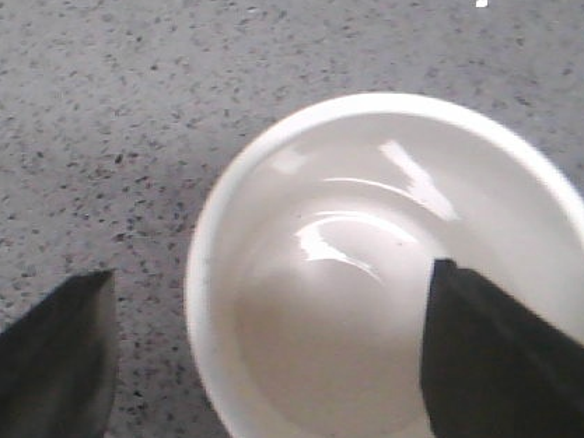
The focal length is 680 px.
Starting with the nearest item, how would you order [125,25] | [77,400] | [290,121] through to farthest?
[77,400] → [290,121] → [125,25]

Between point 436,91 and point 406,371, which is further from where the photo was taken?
point 436,91

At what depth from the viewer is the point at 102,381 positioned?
10.5 centimetres

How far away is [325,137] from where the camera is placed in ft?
0.549

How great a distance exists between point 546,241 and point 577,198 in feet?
0.043

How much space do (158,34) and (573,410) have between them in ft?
0.697

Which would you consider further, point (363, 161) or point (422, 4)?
point (422, 4)

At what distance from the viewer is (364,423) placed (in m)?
0.228

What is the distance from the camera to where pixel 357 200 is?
224 millimetres

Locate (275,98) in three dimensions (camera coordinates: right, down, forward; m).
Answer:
(-0.006, -0.044, 0.251)

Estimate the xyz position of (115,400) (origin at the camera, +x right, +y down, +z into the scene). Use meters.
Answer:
(-0.056, 0.057, 0.222)

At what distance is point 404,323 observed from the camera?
9.29 inches

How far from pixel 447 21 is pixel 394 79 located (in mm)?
33

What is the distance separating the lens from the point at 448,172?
18.0cm

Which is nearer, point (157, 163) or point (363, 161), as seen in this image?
point (363, 161)

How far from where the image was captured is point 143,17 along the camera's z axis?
0.832ft

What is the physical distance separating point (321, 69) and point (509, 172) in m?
0.107

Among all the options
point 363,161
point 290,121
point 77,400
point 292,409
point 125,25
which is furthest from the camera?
point 125,25

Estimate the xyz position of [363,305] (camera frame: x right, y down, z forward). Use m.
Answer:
(0.024, 0.029, 0.236)

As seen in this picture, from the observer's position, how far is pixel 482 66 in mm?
260

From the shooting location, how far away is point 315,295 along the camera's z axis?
236 mm

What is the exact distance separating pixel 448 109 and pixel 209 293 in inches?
2.75

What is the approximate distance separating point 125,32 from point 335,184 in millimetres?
106
